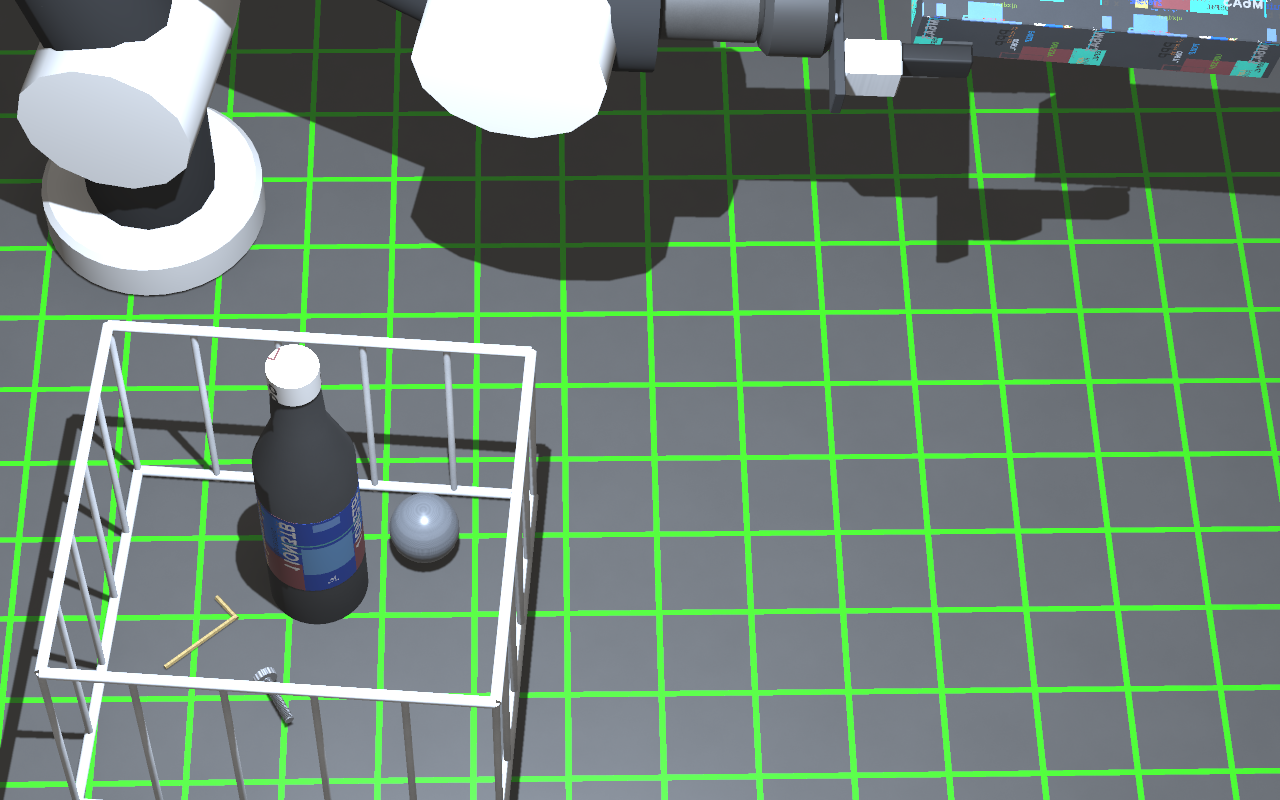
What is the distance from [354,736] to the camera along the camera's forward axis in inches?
72.92

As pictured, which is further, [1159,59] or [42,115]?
[42,115]

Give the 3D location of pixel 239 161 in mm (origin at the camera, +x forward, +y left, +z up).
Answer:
(2050, 263, 157)

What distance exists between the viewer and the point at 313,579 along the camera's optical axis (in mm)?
1851

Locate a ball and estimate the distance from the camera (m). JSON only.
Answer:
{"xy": [424, 527], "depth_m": 1.888}

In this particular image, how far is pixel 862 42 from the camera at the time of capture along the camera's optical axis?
5.692ft

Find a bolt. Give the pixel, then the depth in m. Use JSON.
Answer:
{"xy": [277, 700], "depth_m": 1.854}

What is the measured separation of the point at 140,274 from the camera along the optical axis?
2007mm

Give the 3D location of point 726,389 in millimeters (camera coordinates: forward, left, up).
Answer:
(1998, -55, 7)

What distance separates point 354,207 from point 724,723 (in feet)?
1.489

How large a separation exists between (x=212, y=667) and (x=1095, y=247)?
64.7 cm

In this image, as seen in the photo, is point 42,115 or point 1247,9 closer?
point 1247,9

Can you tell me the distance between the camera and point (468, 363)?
6.580 ft

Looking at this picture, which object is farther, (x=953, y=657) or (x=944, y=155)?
(x=944, y=155)

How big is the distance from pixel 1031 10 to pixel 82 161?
0.602 m

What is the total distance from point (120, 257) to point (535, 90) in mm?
404

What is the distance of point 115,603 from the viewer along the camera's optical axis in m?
1.892

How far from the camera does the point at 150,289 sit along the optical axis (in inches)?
79.57

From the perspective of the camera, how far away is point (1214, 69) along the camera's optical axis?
5.833 ft
